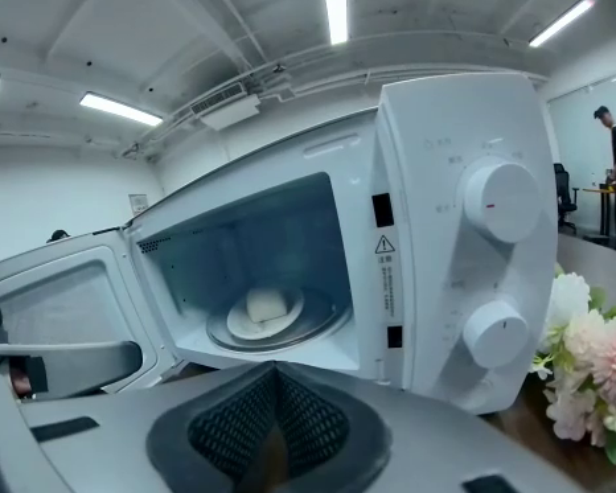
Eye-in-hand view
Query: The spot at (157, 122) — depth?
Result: About 2395 millimeters.
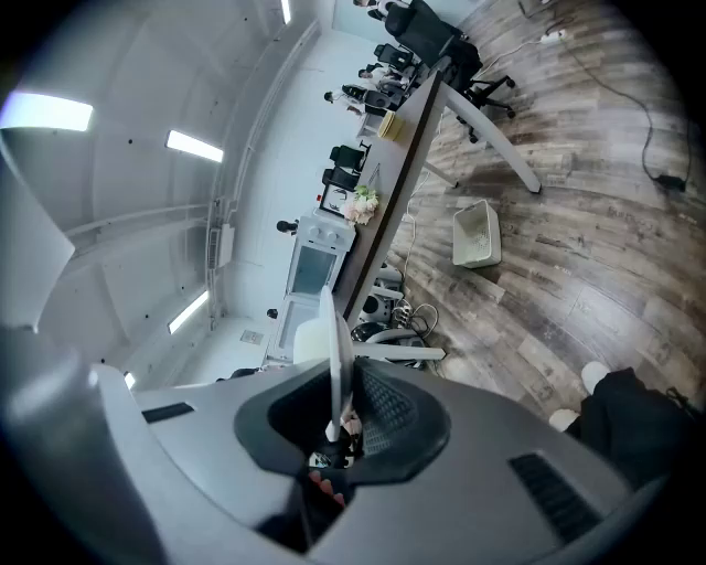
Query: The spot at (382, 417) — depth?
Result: About 75 millimeters.
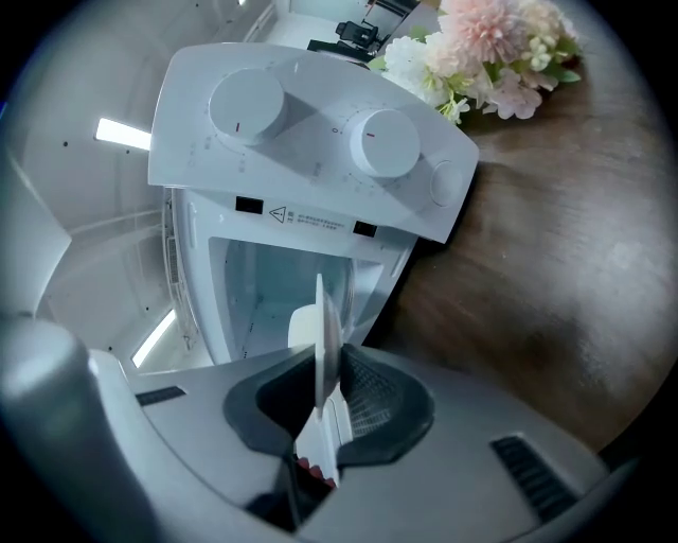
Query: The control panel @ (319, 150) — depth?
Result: About 79 millimeters.
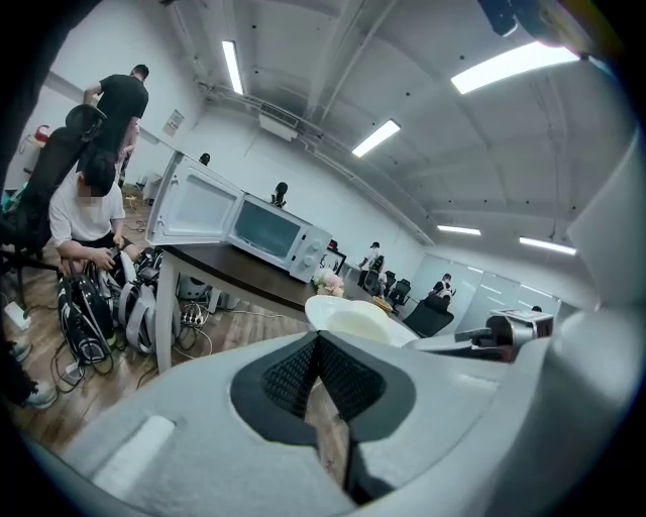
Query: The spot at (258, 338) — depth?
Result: About 1210 millimeters.
